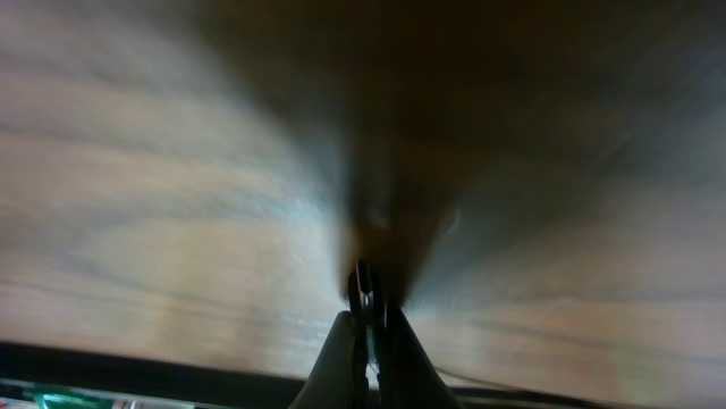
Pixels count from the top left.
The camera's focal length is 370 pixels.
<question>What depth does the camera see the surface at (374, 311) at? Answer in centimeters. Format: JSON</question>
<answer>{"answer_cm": 9.1}</answer>
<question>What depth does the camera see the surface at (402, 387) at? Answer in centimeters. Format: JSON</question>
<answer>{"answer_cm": 6.2}</answer>
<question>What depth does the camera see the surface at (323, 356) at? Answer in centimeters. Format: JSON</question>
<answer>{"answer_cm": 7.3}</answer>
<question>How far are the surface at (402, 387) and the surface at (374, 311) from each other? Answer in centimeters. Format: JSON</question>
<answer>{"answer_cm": 3.0}</answer>
